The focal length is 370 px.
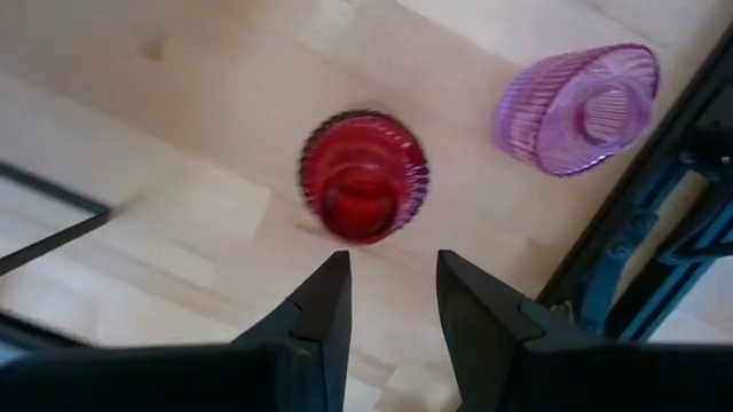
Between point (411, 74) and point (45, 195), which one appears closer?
point (411, 74)

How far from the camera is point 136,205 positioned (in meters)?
0.266

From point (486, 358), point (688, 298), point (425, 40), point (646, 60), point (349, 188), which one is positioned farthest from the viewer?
point (688, 298)

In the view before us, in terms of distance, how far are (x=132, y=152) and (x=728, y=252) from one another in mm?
394

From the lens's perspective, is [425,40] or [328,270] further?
[425,40]

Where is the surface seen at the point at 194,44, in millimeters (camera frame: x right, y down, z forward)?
(-107, -102, 231)

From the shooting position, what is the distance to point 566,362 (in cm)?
5.3

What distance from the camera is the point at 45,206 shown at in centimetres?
27.1

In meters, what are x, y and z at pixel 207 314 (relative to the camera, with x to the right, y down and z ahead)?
(-0.124, 0.085, 0.292)

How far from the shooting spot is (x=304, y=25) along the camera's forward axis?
225 mm

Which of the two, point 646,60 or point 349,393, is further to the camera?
point 349,393

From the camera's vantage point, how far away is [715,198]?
0.236 meters

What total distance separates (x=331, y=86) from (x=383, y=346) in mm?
200

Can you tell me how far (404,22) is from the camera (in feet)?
0.728

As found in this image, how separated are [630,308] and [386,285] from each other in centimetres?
17.3

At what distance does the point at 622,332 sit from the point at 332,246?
0.215m

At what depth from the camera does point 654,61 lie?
16.3 centimetres

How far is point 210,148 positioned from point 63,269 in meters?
0.162

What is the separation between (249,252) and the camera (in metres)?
0.274

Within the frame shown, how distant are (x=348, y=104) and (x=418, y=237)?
0.344 feet

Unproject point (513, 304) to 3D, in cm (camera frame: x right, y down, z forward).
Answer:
(2.9, 1.9, 7.1)

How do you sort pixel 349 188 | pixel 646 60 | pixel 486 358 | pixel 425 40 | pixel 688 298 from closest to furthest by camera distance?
1. pixel 486 358
2. pixel 349 188
3. pixel 646 60
4. pixel 425 40
5. pixel 688 298

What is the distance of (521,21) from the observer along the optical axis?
22.0 centimetres
